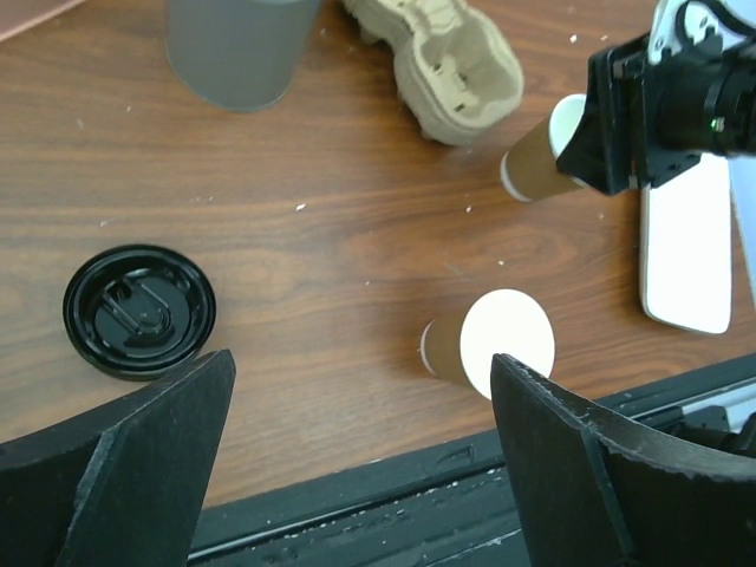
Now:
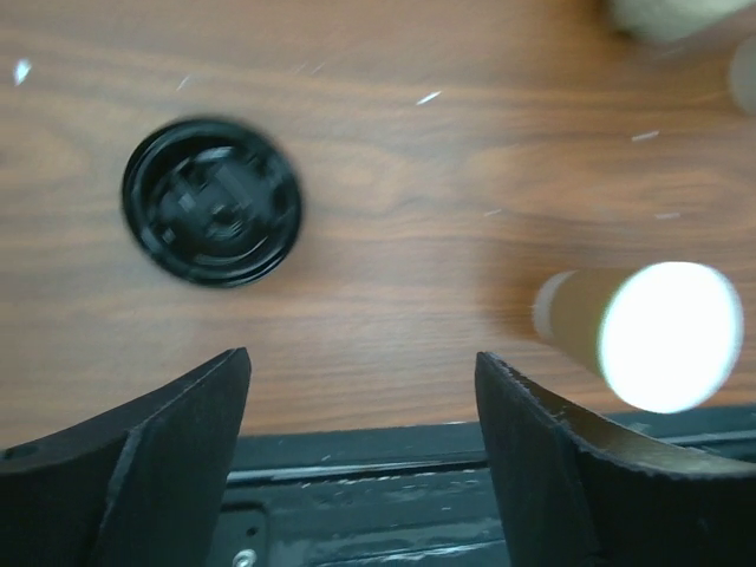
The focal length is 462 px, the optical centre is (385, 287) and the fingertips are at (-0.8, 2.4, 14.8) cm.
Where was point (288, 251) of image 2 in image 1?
[206, 339]
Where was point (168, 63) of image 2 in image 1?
[87, 211]
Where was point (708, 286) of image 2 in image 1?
[530, 308]
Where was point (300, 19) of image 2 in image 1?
[191, 166]
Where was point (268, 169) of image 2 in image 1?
[181, 278]
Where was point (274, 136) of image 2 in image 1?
[183, 253]
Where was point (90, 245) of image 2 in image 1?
[29, 367]
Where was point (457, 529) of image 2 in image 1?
[401, 560]
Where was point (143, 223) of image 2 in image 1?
[85, 337]
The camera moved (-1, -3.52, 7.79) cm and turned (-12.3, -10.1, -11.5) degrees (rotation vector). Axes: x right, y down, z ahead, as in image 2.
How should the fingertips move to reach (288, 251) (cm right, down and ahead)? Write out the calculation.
Match in image 1: (206, 339)
Lens distortion: small
With the camera's turn undone = (206, 339) rotated by (12.3, 10.1, 11.5) degrees = (297, 212)
Parallax in y = 212 − 251 = -39 px
Pixels from centre = 212 − 287 = -75 px
Depth = (focal length × move down − pixels from centre × move ahead) ÷ parallax = (462 × (-3.52) − (-75) × 7.79) ÷ (-39) = (-1626.24 − (-584.25)) ÷ (-39) = -1041.99 ÷ (-39) = 26.7 cm
Right of the camera = (x − centre x) × depth ÷ focal length = (288 − 385) × 26.7 ÷ 462 = -5.6 cm
Down from the camera = (y − centre y) × depth ÷ focal length = (251 − 287) × 26.7 ÷ 462 = -2.1 cm
Offset = (right, down, depth) − fingertips = (-5.6, -2.1, 26.7) − (-0.8, 2.4, 14.8) = (-4.8, -4.5, 11.9) cm
Between the fingers? no
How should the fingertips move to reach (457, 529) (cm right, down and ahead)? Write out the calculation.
Match in image 1: (401, 560)
Lens distortion: small
With the camera's turn undone = (401, 560) rotated by (12.3, 10.1, 11.5) degrees = (437, 448)
Parallax in y = 448 − 529 = -81 px
Pixels from centre = 448 − 287 = 161 px
Depth = (focal length × move down − pixels from centre × move ahead) ÷ parallax = (462 × (-3.52) − 161 × 7.79) ÷ (-81) = (-1626.24 − 1254.19) ÷ (-81) = -2880.43 ÷ (-81) = 35.6 cm
Right of the camera ≈ 5.6 cm
Down from the camera ≈ 18.9 cm
Offset = (right, down, depth) − fingertips = (5.6, 18.9, 35.6) − (-0.8, 2.4, 14.8) = (6.4, 16.5, 20.8) cm
Between the fingers? no
